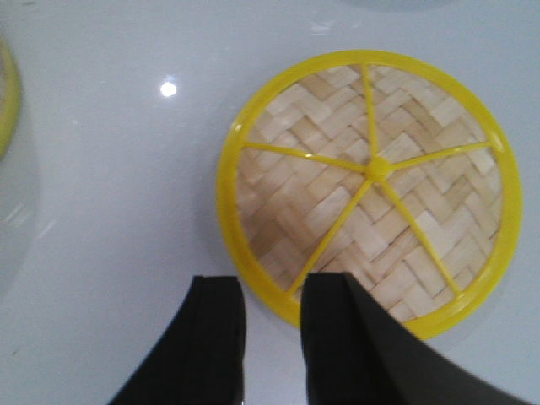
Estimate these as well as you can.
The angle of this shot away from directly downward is 15°.
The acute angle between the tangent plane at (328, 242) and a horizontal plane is 10°.
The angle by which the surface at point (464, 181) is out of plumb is 74°.
